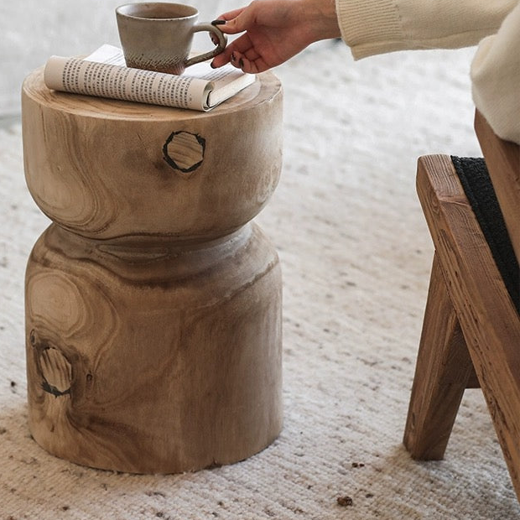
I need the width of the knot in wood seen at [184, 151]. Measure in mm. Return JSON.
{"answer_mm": 44}
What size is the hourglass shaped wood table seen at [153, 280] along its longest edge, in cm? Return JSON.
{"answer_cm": 41.3}
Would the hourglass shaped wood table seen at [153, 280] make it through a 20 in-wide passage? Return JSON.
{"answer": true}
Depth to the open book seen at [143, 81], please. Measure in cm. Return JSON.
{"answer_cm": 172.6}
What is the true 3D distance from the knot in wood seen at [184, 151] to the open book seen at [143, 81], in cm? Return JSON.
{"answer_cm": 9.6}
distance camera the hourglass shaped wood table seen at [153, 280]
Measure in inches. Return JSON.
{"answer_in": 70.0}
